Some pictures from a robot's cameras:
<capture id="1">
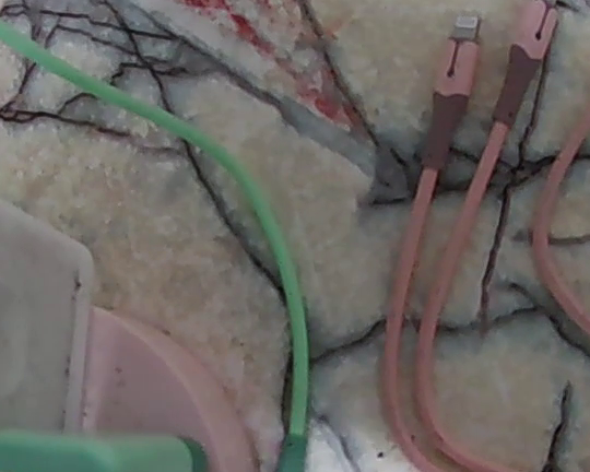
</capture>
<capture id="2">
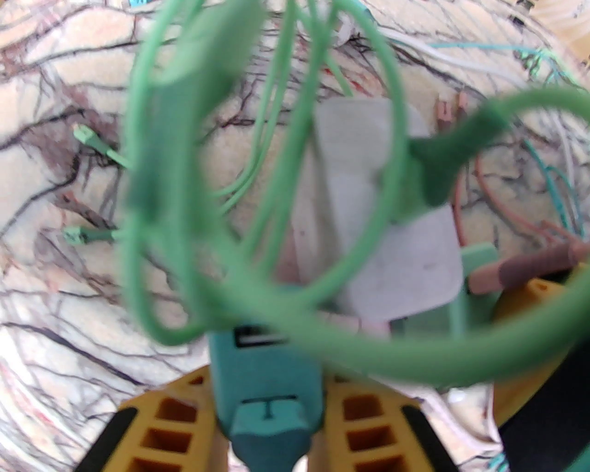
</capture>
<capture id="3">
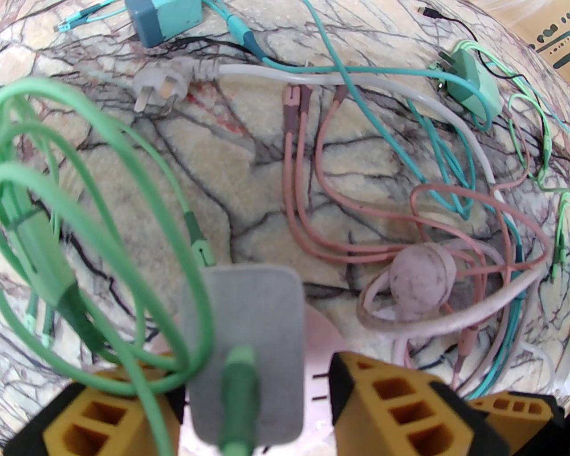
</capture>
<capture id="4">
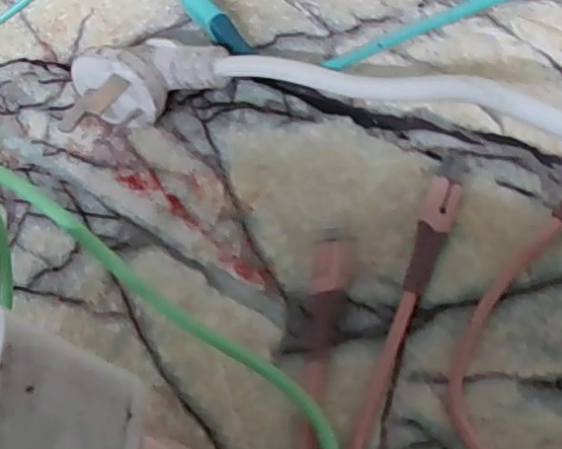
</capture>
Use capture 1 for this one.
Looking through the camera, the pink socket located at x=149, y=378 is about 13.7 centimeters away.
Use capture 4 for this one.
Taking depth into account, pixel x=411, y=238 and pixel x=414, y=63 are 5.7 centimeters apart.
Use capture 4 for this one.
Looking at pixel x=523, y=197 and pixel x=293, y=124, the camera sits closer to pixel x=523, y=197.
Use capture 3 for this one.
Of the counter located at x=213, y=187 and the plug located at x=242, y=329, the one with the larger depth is the counter.
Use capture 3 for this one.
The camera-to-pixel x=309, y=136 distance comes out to 16.7 centimeters.
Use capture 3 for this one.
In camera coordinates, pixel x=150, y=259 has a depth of 15.3 centimeters.
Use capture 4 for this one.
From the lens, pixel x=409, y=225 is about 17.7 centimeters away.
